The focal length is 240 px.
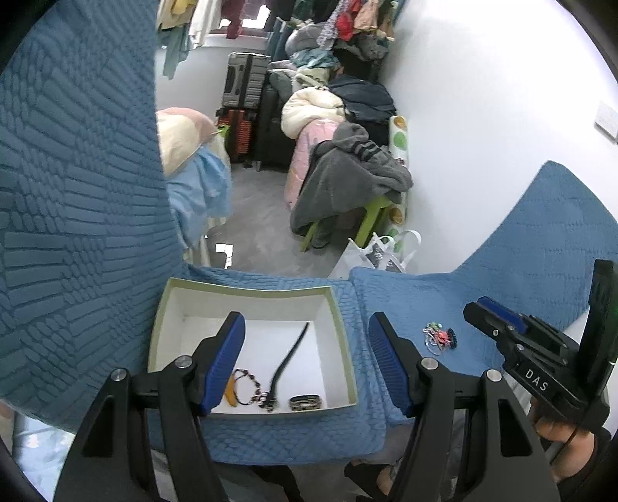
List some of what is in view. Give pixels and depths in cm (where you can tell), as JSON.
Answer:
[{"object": "black strap", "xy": [288, 359], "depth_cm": 35.9}, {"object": "patterned ring", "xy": [305, 402]}, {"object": "blue quilt", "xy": [502, 278], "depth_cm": 46.4}, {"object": "beaded bracelet", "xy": [247, 388]}, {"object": "open green-rimmed box", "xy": [346, 363], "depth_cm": 27.5}]

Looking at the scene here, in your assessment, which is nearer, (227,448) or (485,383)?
(485,383)

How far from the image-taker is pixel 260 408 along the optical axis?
0.291 meters

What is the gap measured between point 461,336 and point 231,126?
1.674m

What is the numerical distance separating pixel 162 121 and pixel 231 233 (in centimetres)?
78.7

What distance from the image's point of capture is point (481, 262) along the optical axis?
53.2 centimetres

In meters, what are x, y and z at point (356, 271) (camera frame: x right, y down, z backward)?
(0.117, 0.038, -0.541)

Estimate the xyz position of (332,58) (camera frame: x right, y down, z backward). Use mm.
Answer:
(166, -1221, -1098)

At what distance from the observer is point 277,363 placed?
0.352m

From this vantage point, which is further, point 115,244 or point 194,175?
point 194,175

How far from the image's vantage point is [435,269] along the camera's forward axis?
834 mm

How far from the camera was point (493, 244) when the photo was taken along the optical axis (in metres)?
0.502

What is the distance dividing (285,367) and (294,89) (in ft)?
4.841

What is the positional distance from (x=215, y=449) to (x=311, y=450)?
13.8 centimetres

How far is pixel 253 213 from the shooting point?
1.277 metres

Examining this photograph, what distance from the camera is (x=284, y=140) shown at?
55.73 inches

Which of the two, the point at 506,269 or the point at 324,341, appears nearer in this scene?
the point at 324,341

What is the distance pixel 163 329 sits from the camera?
0.263m
